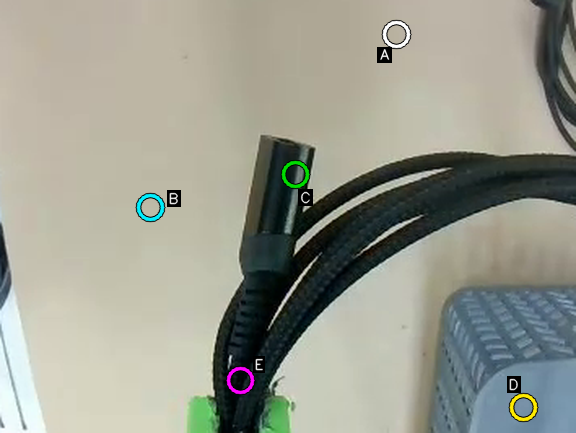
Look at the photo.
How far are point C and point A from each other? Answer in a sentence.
They're about 246 millimeters apart.
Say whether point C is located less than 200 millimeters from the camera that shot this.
Yes
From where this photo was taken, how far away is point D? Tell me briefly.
401 millimeters or so.
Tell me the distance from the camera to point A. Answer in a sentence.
That's 343 millimeters.
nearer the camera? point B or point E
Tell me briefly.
Point E, by the look of it.
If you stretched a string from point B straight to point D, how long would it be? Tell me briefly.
Approximately 305 millimeters.
